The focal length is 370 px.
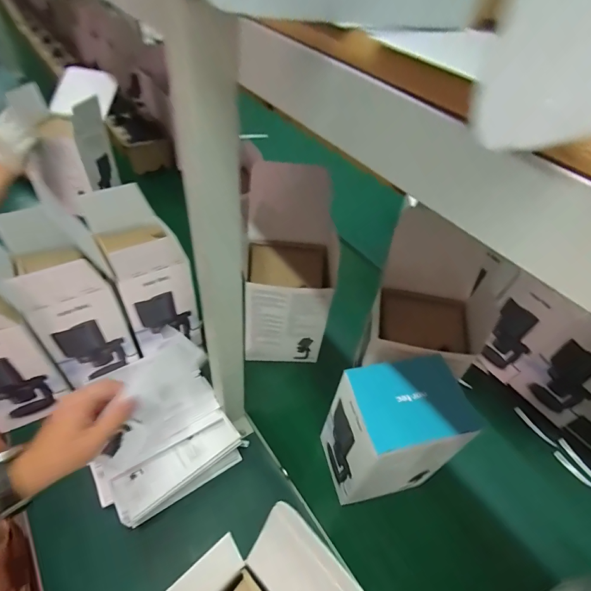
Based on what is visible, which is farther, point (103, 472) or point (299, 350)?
point (299, 350)

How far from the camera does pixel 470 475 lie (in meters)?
0.70

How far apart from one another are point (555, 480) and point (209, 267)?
2.320 ft

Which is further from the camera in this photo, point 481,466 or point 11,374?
point 481,466

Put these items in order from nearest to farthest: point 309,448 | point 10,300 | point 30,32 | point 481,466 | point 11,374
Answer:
point 10,300, point 11,374, point 481,466, point 309,448, point 30,32

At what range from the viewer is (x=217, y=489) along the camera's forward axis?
0.59 metres

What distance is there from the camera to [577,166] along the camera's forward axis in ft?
0.36

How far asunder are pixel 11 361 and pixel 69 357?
0.268 ft

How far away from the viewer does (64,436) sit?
39.7 centimetres

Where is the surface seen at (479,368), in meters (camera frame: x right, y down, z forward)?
(0.393, 0.156, 0.783)

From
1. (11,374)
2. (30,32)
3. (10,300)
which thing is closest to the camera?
(10,300)

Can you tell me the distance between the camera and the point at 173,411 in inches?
23.83

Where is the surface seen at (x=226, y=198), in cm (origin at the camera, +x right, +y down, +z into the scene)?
(-8.2, -11.4, 43.1)

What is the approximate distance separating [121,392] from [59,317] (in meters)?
0.18

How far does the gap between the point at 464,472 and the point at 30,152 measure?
1116mm

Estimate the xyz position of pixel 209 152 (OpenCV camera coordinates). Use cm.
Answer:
(-8.1, -13.4, 34.4)

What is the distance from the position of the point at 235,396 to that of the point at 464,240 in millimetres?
514

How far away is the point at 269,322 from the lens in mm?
669

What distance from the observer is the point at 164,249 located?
55.4 cm

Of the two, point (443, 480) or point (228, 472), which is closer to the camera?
point (228, 472)

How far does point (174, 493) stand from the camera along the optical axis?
55.6 cm

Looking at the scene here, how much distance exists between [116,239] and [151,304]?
0.14m

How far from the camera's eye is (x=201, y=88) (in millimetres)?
256
